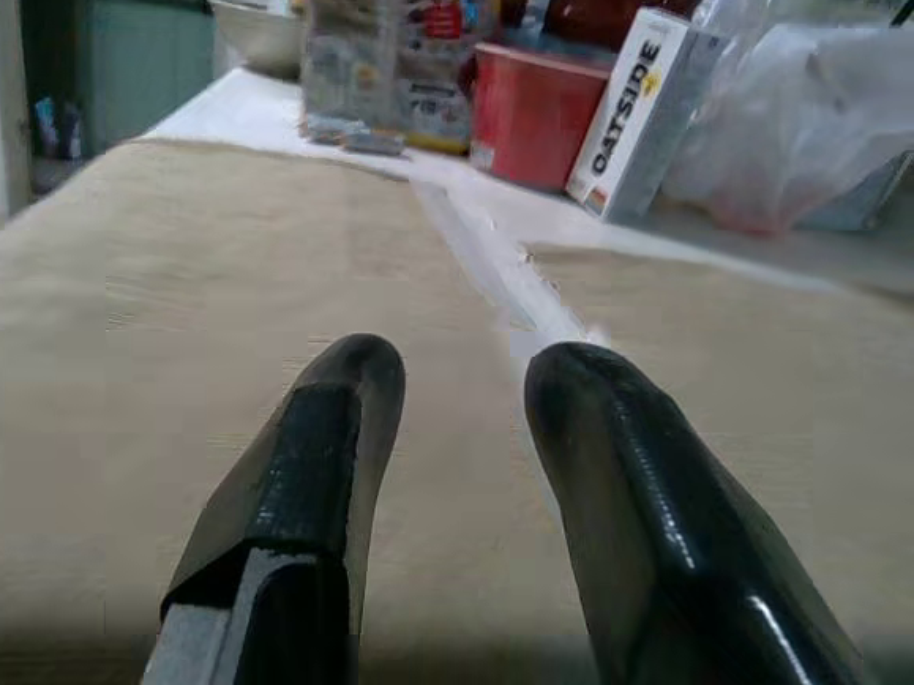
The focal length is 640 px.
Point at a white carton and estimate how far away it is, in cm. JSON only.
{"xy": [638, 109], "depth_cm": 37.3}
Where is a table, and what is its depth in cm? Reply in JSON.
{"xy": [142, 336], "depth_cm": 17.4}
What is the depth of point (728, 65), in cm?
38.2
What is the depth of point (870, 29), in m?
0.381
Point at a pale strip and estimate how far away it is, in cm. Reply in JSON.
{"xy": [504, 275], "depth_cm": 27.4}
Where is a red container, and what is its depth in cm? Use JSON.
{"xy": [537, 117], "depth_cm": 41.4}
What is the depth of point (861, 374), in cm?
24.6
